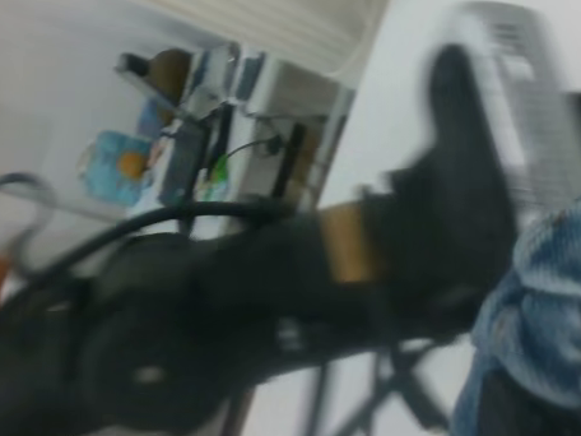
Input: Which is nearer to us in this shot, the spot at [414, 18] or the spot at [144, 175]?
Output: spot at [414, 18]
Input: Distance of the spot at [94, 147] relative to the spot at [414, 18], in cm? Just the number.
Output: 159.0
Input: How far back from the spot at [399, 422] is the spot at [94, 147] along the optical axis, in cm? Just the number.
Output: 160.5
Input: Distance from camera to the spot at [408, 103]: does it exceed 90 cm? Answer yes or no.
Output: No
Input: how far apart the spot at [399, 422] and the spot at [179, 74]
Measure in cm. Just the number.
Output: 161.2
